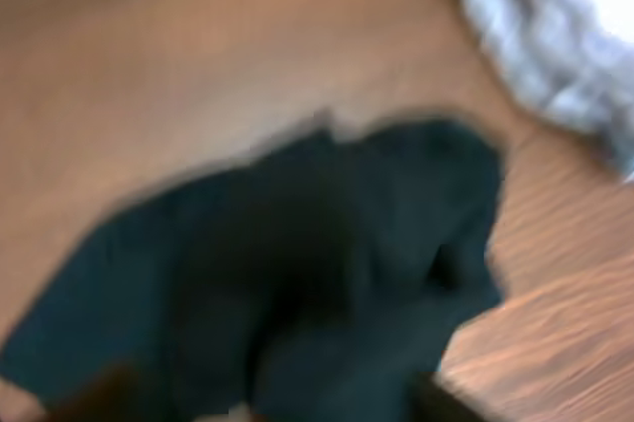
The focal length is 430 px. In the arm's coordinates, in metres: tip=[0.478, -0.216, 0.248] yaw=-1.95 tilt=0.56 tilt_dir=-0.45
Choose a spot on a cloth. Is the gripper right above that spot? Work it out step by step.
Cloth: pixel (592, 48)
Spot straight below the gripper: (257, 304)
Offset right in the picture ≈ 0.232 m
Offset up in the picture ≈ 0.183 m
Picture right, in the arm's axes = (cos(yaw), sin(yaw)) = (cos(-1.95), sin(-1.95)) = (-0.370, -0.929)
Picture up, in the arm's axes = (-sin(yaw), cos(yaw)) = (0.929, -0.370)
Move = offset right × picture right + offset up × picture up = 0.232 × (-0.370, -0.929) + 0.183 × (0.929, -0.370) = (0.084, -0.283) m
Goal = tip + move = (0.478, -0.216) + (0.084, -0.283) = (0.562, -0.499) m
Length of the move = √(0.084² + (-0.283)²) = 0.295 m
Lined up (within 0.02 m)? 0.295 ≥ 0.02, so no
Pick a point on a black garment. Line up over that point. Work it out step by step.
Black garment: pixel (281, 285)
Spot straight below the gripper: (257, 304)
Offset right in the picture ≈ 0.018 m
Offset up in the picture ≈ 0.015 m
Picture right, in the arm's axes = (cos(yaw), sin(yaw)) = (cos(-1.95), sin(-1.95)) = (-0.370, -0.929)
Picture up, in the arm's axes = (-sin(yaw), cos(yaw)) = (0.929, -0.370)
Move = offset right × picture right + offset up × picture up = 0.018 × (-0.370, -0.929) + 0.015 × (0.929, -0.370) = (0.007, -0.022) m
Goal = tip + move = (0.478, -0.216) + (0.007, -0.022) = (0.485, -0.238) m
Length of the move = √(0.007² + (-0.022)²) = 0.023 m
Lined up to begin with (within 0.02 m)? 0.023 ≥ 0.02, so no
